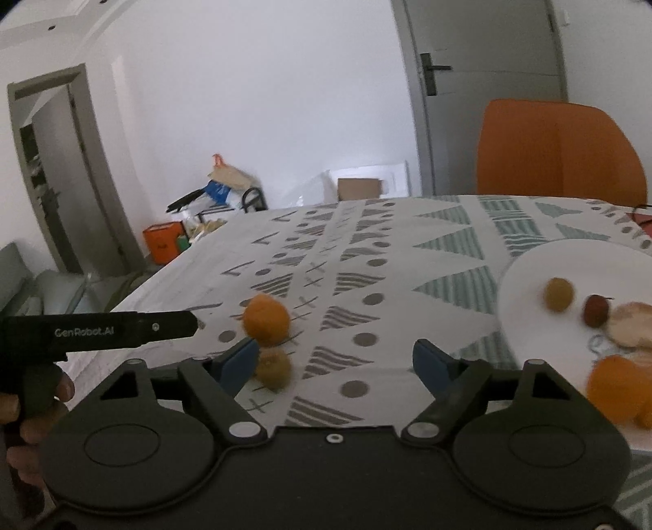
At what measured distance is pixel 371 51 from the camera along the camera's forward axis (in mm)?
1275

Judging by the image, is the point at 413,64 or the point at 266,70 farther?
the point at 266,70

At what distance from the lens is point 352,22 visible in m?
1.21

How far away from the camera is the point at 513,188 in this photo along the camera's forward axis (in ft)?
1.83

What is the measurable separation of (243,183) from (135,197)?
1251 mm

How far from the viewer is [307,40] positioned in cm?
131.9

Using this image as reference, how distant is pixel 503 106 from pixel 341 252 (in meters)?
0.57

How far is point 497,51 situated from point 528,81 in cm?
21.9

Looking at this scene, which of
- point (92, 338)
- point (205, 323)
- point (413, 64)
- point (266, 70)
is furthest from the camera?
point (266, 70)

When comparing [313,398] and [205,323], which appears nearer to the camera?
[313,398]

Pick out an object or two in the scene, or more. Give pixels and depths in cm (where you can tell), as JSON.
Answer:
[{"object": "white plate", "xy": [530, 265], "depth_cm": 20.4}, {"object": "greenish fruit", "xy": [274, 369], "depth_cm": 19.4}, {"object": "pale peel", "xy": [632, 325]}, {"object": "green fruit", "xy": [559, 294], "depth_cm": 18.3}, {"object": "red fruit", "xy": [597, 311]}, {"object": "large orange", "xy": [267, 317], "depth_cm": 23.0}]

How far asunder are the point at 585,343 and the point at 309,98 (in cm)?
171.8

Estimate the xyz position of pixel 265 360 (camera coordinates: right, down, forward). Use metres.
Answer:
(-0.049, 0.062, 0.200)

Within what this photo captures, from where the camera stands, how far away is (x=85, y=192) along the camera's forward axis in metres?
1.90

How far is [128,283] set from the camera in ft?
7.09

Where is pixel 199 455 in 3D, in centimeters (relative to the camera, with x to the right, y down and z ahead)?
(-2.6, 3.5, 4.5)

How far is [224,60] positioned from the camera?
1473mm

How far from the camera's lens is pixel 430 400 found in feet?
0.55
